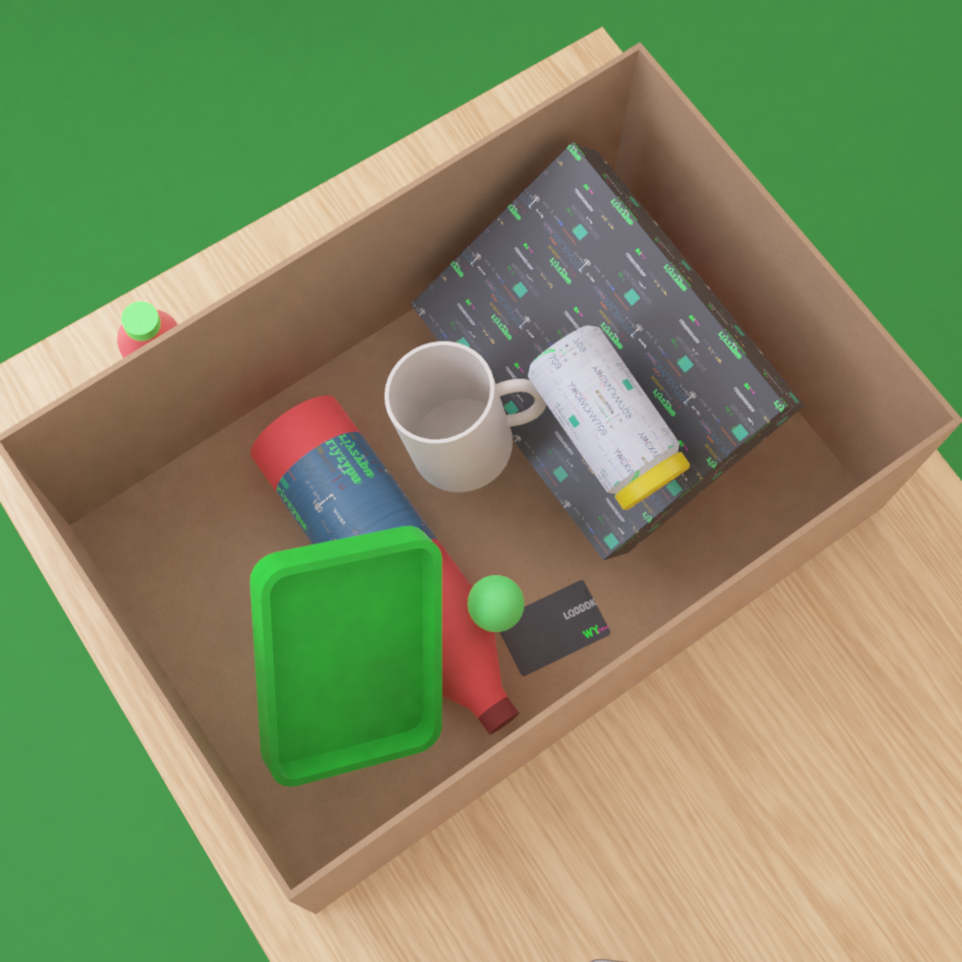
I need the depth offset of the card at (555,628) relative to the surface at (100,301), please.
Approx. -3.6 feet
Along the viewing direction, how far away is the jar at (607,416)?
Approx. 3.7 feet
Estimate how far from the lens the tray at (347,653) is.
Approx. 3.8 feet
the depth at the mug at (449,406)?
Approx. 4.2 feet
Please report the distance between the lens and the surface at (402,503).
Approx. 4.1 feet
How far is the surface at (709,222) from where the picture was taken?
Approx. 4.2 feet
